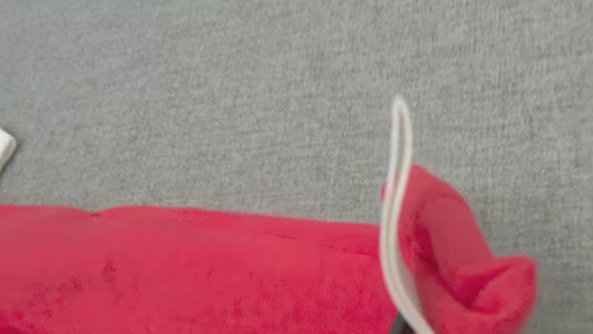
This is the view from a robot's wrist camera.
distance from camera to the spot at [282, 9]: 18.2cm
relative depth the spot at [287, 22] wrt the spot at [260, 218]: 3.8cm
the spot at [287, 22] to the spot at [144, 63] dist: 5.6cm
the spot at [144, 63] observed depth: 20.5cm
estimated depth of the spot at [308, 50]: 16.6cm
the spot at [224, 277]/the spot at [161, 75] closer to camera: The spot at [224, 277]
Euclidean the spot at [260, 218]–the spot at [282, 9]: 7.6cm
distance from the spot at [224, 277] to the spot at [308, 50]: 7.6cm
